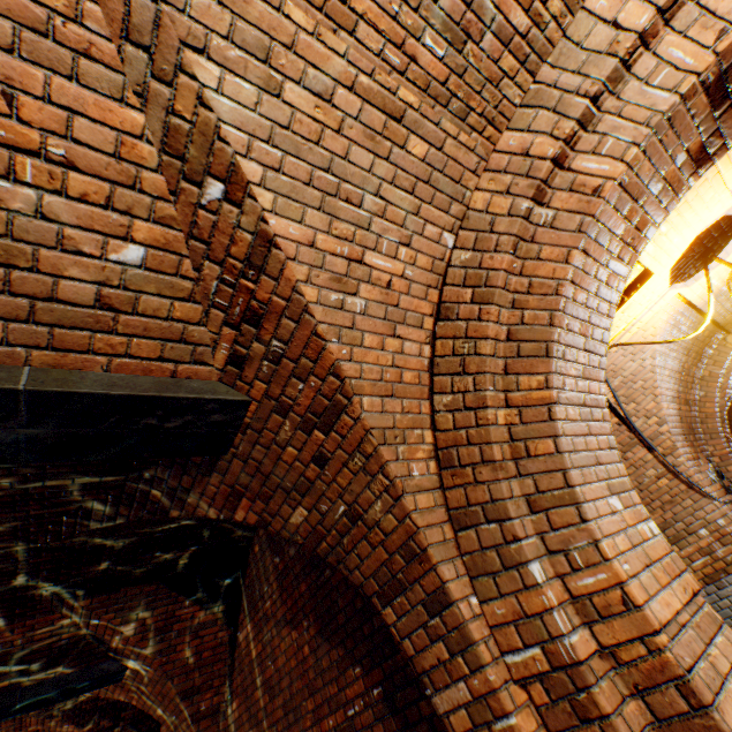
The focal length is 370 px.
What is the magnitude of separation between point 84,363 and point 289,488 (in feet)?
4.59

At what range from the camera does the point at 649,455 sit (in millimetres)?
5410

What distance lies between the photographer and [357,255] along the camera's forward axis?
6.77ft

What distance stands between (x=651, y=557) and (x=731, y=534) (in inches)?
188

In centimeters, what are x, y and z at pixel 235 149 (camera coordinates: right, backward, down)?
(-56, -160, -94)

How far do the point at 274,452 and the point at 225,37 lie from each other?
211cm

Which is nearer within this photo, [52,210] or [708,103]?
[52,210]

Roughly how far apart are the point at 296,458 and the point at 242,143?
1759 mm

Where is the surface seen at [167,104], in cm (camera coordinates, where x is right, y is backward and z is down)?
(-80, -149, -106)

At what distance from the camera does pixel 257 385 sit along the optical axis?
7.35ft

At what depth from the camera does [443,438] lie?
2248 millimetres

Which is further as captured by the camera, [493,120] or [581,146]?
[493,120]

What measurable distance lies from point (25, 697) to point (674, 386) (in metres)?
9.25

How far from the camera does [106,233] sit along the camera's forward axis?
1647 mm

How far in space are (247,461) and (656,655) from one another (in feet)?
7.62

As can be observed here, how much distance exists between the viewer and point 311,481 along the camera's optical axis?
2412mm

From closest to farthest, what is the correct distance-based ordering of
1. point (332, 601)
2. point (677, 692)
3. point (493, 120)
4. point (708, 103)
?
point (677, 692) → point (708, 103) → point (493, 120) → point (332, 601)

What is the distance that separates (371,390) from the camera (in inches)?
84.3

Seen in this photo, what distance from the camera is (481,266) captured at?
2174mm

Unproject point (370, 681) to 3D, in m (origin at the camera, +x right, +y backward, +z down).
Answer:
(0.03, -2.73, 2.33)

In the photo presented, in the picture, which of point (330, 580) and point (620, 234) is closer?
point (620, 234)

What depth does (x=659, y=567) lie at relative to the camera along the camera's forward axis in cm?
181

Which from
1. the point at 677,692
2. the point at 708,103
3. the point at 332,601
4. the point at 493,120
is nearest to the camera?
the point at 677,692
